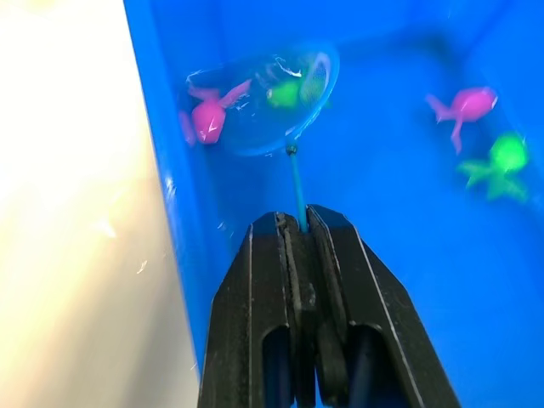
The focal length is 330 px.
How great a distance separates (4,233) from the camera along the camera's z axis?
0.636ft

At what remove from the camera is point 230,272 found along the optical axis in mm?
66

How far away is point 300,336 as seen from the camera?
0.061m

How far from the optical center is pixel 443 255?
0.169 m

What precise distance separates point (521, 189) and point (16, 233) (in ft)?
0.936

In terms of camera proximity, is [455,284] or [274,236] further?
[455,284]

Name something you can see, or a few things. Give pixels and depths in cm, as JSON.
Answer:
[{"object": "green fish", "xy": [285, 93], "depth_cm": 17.6}, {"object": "magenta-pink fish", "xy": [206, 120], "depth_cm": 18.0}]

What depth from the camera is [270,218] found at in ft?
0.275

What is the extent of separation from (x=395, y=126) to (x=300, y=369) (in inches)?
6.36

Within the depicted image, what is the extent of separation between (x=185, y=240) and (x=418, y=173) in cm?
13.7

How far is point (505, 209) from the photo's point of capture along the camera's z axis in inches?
6.91

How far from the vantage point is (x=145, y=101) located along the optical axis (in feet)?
0.372

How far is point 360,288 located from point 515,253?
0.152m

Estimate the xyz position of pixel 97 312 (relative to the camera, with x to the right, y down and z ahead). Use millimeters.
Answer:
(-97, 60, 181)

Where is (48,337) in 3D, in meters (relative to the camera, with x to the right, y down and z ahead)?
(-0.121, 0.072, 0.177)

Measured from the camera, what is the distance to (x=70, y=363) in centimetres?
17.3
